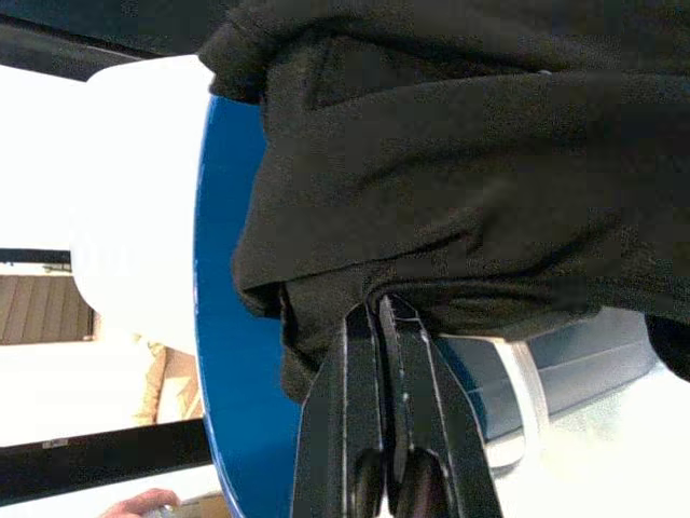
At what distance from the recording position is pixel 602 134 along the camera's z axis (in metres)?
0.09

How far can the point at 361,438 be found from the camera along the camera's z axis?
6.7 cm

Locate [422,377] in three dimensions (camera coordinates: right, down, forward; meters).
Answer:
(0.013, 0.020, 0.075)

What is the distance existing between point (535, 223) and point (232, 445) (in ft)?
1.01

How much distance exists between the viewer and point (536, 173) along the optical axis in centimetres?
9.9

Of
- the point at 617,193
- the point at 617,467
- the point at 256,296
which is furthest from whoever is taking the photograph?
the point at 617,467

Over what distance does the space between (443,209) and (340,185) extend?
0.089 ft

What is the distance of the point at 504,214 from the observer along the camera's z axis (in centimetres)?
10.0

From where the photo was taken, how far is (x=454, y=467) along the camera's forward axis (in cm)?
6.2

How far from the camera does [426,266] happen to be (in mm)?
104

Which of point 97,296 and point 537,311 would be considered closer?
point 537,311

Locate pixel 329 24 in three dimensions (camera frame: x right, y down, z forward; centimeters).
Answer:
(-0.4, -6.3, 11.7)

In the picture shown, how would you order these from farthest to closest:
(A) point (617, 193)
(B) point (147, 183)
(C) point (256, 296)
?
(B) point (147, 183) → (C) point (256, 296) → (A) point (617, 193)

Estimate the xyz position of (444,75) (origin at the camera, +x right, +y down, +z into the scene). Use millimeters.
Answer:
(26, -49, 116)

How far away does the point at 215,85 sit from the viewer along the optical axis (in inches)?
5.67

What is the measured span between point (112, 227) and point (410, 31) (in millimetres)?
461

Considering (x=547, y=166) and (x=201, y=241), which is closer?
(x=547, y=166)

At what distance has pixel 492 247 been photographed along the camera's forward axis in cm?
10.1

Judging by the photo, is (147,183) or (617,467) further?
(147,183)

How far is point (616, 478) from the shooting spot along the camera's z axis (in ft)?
1.11

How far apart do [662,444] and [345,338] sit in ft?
1.13

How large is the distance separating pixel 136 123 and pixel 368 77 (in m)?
0.41

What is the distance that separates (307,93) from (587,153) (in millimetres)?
71
